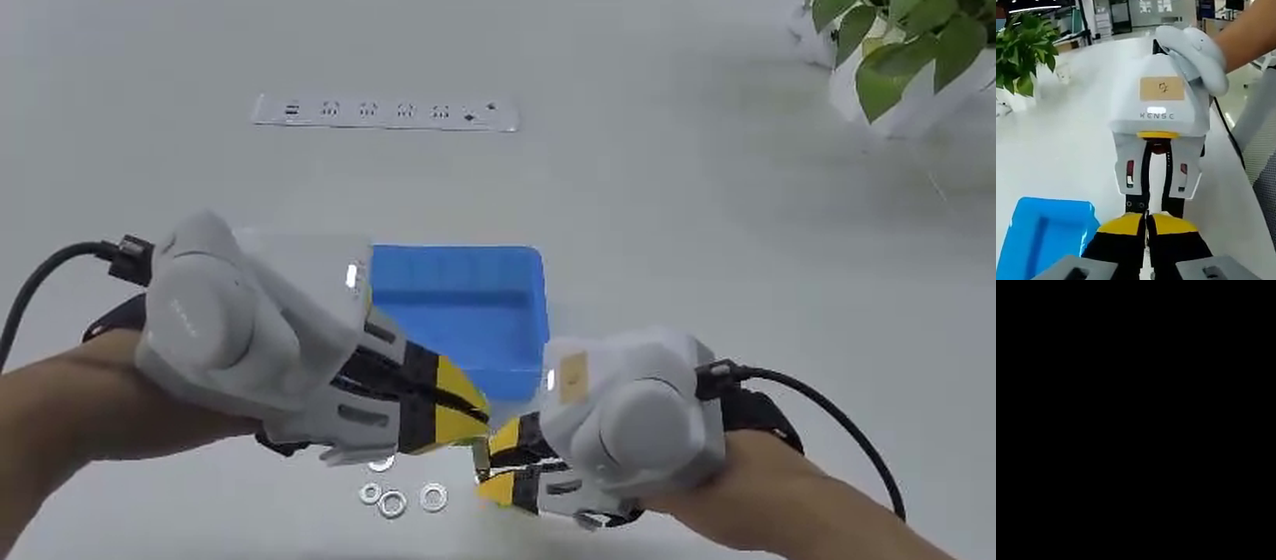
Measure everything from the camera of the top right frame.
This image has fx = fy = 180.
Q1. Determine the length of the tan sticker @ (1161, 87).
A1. 2.6 cm

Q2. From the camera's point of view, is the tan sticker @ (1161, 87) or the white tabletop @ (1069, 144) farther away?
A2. The white tabletop

